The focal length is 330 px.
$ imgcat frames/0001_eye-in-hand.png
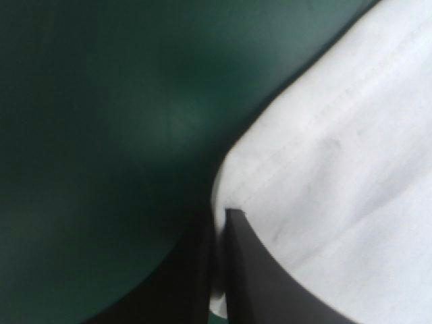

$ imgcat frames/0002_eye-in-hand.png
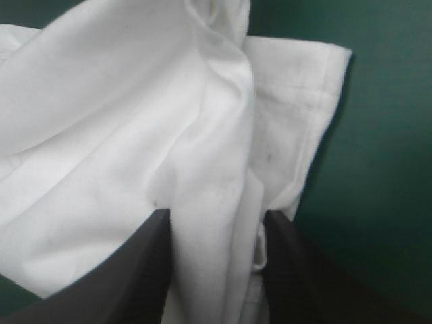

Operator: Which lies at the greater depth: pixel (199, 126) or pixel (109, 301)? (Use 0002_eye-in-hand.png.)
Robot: pixel (199, 126)
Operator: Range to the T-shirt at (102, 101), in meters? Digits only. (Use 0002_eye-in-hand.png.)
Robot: 0.158
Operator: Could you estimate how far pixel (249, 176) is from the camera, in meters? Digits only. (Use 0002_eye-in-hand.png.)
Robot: 0.120
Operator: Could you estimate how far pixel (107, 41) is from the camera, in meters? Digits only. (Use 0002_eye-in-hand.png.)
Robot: 0.146
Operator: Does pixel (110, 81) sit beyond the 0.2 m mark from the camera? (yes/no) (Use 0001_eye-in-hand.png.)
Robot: no
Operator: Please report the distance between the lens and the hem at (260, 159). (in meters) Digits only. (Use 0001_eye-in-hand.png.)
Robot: 0.105
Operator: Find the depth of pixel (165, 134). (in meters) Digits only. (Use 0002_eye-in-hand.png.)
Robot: 0.138
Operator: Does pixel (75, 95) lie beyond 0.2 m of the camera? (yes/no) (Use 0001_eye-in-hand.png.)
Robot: no
